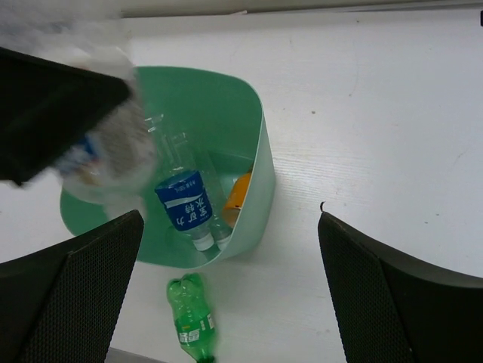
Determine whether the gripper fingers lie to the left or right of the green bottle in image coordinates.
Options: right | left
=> right
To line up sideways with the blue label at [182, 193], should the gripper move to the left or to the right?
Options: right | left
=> left
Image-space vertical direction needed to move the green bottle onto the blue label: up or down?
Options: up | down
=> up
